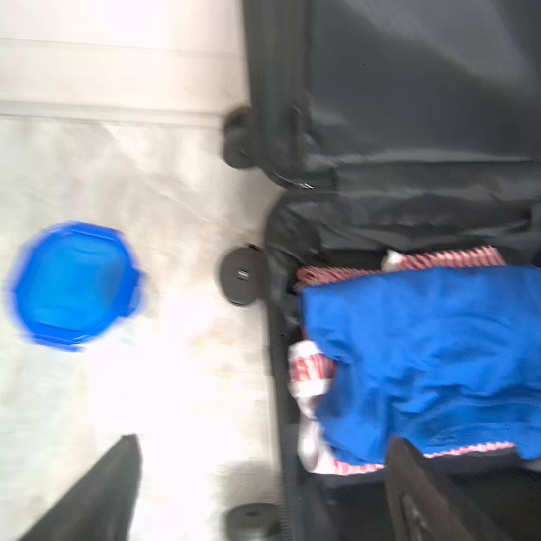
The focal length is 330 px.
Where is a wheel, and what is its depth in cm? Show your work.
Pixel: (242, 267)
Opposite edges: (242, 247), (242, 305)
Apparent size = 305 − 247 = 58 px
Real size ≈ 5.9 cm
Distance = focal length × real size / apparent size = 330 × 5.9 / 58 = 33.6 cm
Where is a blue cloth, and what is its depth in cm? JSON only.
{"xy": [459, 349], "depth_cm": 33.3}
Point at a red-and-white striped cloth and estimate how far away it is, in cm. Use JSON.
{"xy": [311, 367], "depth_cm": 30.5}
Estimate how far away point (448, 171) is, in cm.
34.9
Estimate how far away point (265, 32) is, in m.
0.263
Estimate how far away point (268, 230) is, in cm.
31.9
